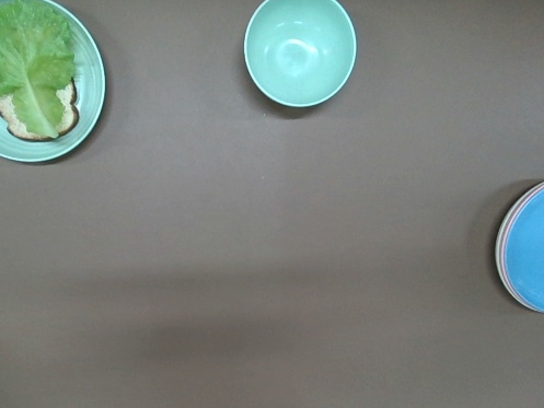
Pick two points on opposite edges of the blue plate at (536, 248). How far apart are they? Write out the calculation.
Actual size ≈ 16.5 cm
Edge pixels: (534, 194), (534, 309)
Apparent size = 309 − 194 = 115 px
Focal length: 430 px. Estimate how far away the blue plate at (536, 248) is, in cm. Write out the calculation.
Distance from the camera = focal length × actual size / apparent size = 430 × 16.5 / 115 = 61.7 cm
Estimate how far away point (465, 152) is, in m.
0.583
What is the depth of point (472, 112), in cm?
57.4
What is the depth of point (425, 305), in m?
0.620
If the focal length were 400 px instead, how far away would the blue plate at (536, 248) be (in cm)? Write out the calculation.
Distance from the camera = focal length × actual size / apparent size = 400 × 16.5 / 115 = 57.4 cm
